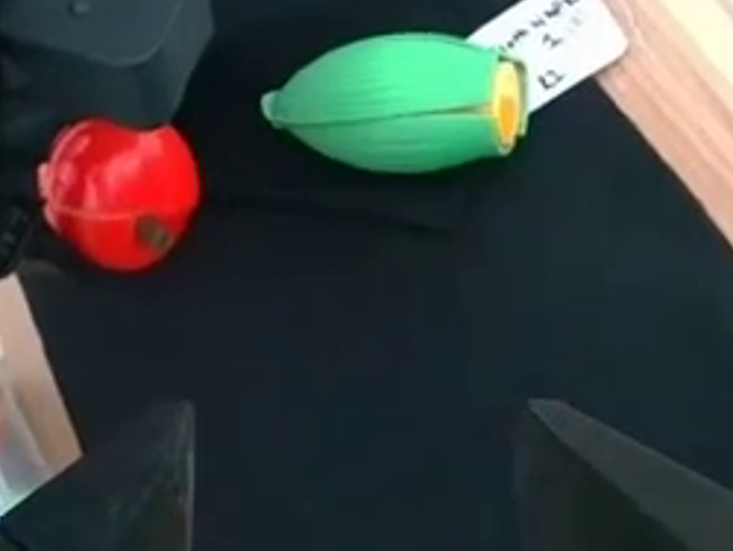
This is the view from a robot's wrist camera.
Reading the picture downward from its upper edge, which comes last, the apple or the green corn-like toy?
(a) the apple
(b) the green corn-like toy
a
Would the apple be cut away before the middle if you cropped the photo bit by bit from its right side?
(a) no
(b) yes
a
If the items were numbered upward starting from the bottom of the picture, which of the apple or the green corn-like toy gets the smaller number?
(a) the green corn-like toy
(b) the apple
b
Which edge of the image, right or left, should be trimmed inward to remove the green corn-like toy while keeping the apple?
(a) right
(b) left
a
